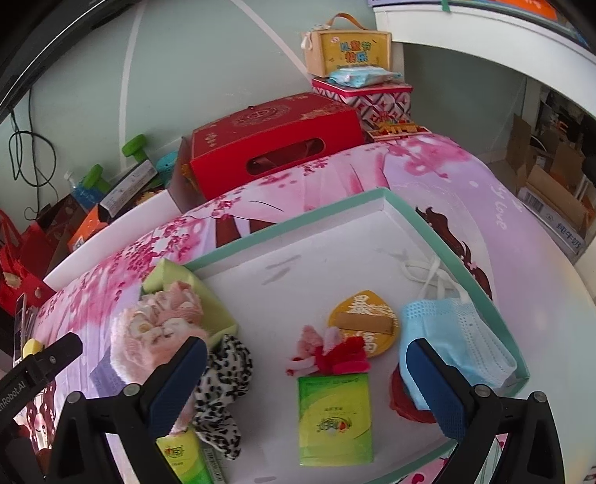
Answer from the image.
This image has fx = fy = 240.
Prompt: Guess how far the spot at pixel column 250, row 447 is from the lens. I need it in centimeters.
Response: 12.8

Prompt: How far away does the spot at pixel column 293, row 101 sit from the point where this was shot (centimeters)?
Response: 52.8

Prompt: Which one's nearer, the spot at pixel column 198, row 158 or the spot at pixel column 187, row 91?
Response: spot at pixel column 198, row 158

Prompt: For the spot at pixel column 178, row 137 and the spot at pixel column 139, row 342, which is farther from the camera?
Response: spot at pixel column 178, row 137

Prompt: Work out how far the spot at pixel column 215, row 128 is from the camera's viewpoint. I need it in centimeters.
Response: 49.7

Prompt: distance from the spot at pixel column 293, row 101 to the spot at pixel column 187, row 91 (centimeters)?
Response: 27.9

